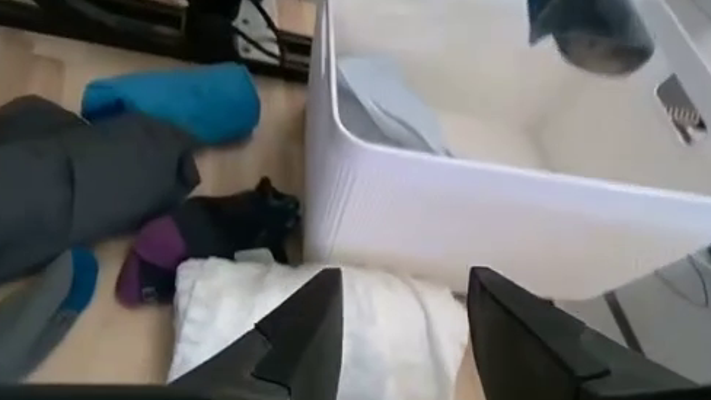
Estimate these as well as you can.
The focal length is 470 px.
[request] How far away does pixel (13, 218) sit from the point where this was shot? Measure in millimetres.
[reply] Pixel (13, 218) sits 325 millimetres from the camera.
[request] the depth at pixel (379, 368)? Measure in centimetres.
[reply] The depth of pixel (379, 368) is 34.6 centimetres.
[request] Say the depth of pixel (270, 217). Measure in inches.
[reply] Along the camera's viewing axis, pixel (270, 217) is 16.9 inches out.
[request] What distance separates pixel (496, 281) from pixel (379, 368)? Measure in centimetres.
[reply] The straight-line distance between pixel (496, 281) and pixel (379, 368) is 27.2 centimetres.
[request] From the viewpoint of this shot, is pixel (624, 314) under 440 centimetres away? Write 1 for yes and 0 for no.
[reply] 1
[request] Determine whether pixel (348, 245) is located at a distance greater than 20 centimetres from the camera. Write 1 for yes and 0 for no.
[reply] 1
